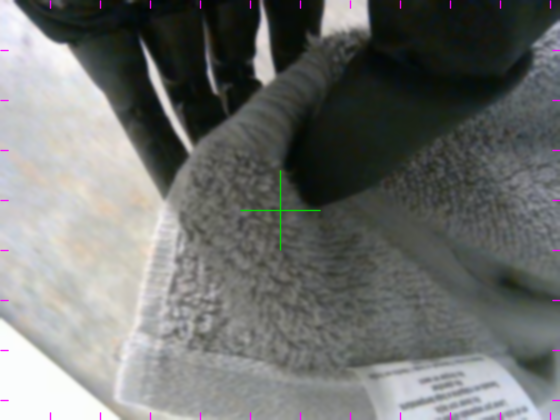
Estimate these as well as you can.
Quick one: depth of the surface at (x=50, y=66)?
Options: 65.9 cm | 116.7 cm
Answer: 65.9 cm
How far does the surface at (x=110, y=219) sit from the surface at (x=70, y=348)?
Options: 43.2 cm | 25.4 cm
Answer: 25.4 cm
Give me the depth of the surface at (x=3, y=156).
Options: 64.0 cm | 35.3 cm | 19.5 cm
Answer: 64.0 cm
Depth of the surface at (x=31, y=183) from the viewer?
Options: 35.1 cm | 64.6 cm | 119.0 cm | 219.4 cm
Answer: 64.6 cm
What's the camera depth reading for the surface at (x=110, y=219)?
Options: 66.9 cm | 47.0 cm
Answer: 66.9 cm
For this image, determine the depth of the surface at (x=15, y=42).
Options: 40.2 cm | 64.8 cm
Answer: 64.8 cm
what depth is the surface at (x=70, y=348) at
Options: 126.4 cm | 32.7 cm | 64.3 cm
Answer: 64.3 cm
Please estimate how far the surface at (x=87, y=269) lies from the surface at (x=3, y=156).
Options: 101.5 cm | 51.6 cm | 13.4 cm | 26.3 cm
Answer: 26.3 cm
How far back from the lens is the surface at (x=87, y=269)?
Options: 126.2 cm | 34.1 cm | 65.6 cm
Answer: 65.6 cm
